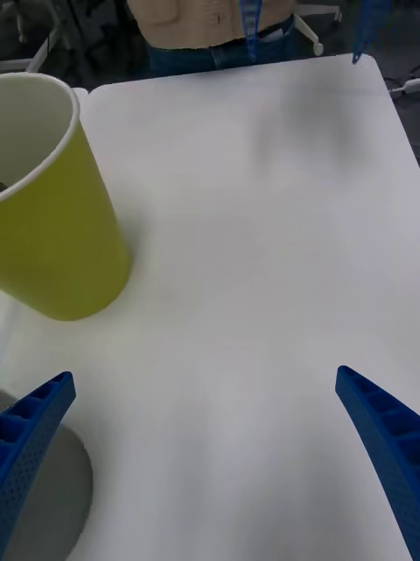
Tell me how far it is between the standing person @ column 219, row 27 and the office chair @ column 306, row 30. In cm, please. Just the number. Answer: 199.0
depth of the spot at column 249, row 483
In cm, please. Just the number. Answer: 33.9
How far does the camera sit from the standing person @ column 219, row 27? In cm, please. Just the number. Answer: 63.4
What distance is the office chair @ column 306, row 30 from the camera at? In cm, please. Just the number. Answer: 216.2
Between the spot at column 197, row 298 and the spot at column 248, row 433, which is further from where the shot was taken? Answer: spot at column 197, row 298
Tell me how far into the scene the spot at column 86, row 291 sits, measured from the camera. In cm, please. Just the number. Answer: 41.2
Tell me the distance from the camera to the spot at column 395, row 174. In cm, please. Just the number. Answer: 51.5
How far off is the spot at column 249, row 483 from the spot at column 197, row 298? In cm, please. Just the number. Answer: 22.0
